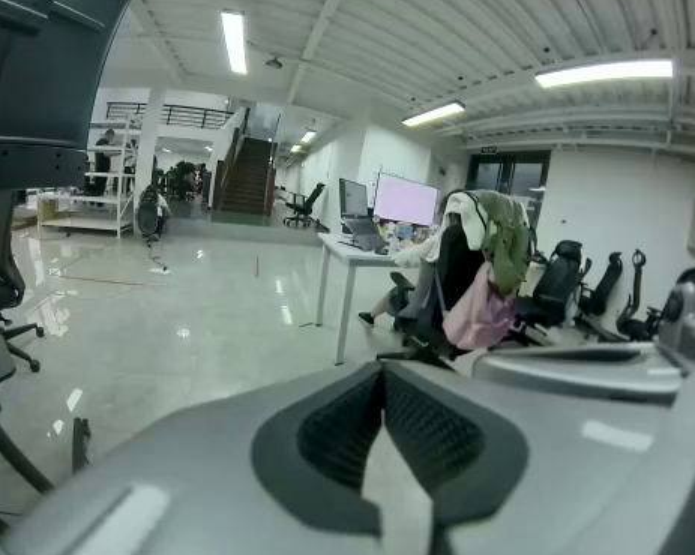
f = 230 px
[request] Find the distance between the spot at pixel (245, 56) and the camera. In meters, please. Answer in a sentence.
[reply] The spot at pixel (245, 56) sits 1.68 m from the camera.
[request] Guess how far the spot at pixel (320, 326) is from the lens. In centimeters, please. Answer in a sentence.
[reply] Looking through the camera, the spot at pixel (320, 326) is about 182 cm away.
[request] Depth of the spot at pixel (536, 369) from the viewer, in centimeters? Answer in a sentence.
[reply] In this image, the depth of the spot at pixel (536, 369) is roughly 8 cm.
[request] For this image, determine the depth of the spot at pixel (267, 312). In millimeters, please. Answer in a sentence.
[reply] Along the camera's viewing axis, the spot at pixel (267, 312) is 1890 mm out.
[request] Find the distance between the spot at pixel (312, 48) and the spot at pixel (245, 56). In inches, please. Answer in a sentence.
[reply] The spot at pixel (312, 48) and the spot at pixel (245, 56) sit about 29 in from each other.
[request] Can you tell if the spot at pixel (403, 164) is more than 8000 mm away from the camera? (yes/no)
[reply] no
